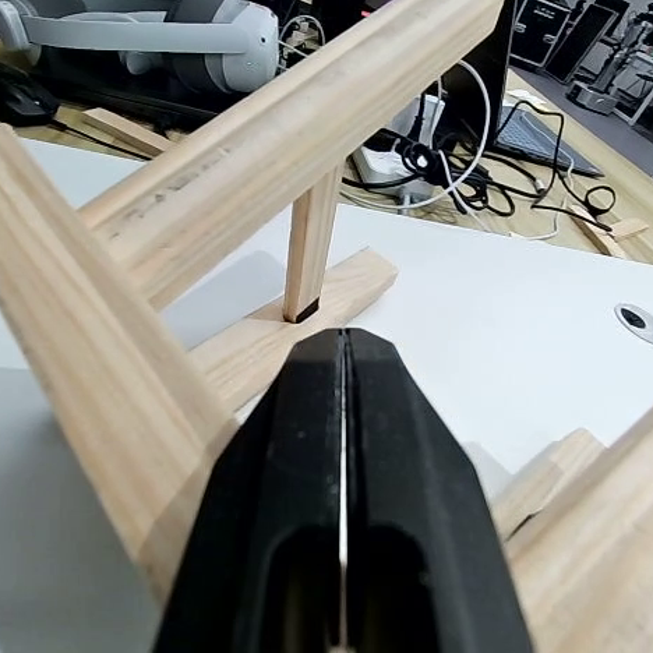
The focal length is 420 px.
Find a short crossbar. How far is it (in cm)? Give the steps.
Position in the image: (311, 249)
Endpoints: (290, 236), (330, 243)
Size in the image = sqrt((330 - 290)^2 + (243 - 236)^2) = 41 px
Real size ≈ 2.0 cm
Depth = focal length * real size / size in the image = 420 * 2.0 / 41 = 20.5 cm
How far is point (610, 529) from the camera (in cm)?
8.0
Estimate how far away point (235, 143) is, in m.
0.13
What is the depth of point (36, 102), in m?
0.37
